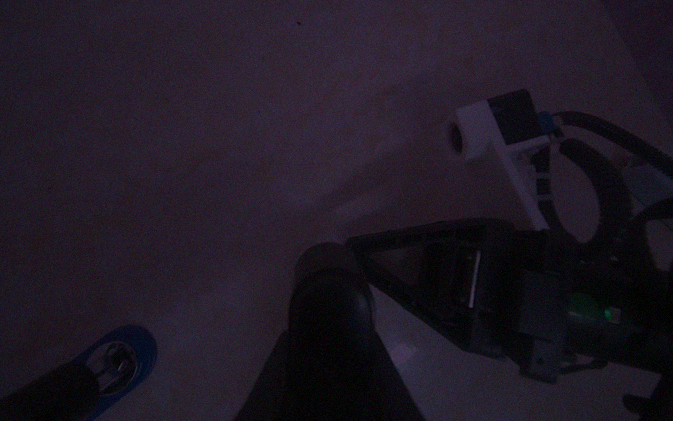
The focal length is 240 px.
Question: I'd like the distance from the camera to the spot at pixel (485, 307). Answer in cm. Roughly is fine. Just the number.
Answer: 12

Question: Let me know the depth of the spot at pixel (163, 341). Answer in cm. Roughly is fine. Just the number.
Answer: 16

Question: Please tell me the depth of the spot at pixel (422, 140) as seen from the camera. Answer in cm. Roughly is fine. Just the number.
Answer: 22

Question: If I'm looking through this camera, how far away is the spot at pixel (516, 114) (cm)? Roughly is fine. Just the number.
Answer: 14

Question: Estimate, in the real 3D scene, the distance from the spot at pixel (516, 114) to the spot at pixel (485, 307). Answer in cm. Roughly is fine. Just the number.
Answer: 11

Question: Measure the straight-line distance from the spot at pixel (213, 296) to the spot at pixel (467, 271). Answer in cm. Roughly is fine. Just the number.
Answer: 17

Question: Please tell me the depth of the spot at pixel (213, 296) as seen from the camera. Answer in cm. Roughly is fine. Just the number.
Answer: 17

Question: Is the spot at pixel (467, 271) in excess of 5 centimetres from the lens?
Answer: yes

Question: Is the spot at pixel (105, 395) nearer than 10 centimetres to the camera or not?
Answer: no

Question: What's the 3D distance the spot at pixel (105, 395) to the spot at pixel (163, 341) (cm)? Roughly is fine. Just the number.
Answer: 4

